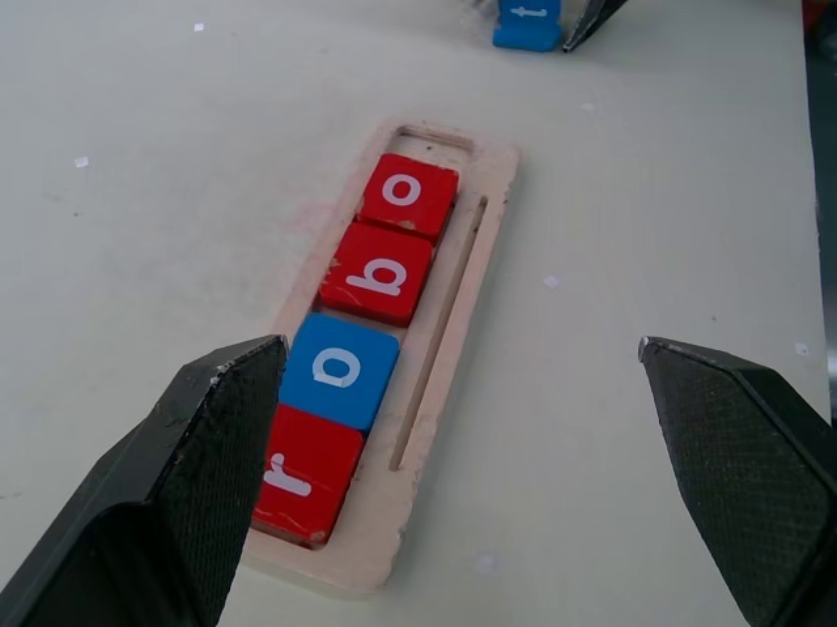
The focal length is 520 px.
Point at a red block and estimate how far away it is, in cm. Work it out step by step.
Pixel: (373, 281)
Edge pixels: (332, 261), (423, 286)
Size in the image = √((423 - 332)² + (286 - 261)²) = 94 px
Physical size ≈ 3.2 cm
Distance from the camera = focal length × physical size / size in the image = 520 × 3.2 / 94 = 17.7 cm
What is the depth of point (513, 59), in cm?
24.5
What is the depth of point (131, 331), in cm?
17.3
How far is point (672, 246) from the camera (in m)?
0.197
